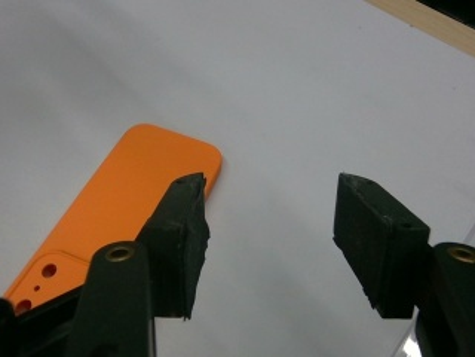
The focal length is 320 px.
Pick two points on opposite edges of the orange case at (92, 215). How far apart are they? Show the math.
True size ≈ 12.5 cm
Opposite edges: (30, 259), (198, 141)
Size in the image = √((198 - 30)² + (259 - 141)²) = 205 px
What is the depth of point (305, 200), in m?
0.22
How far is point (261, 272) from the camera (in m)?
0.20
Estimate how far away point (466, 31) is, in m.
0.39
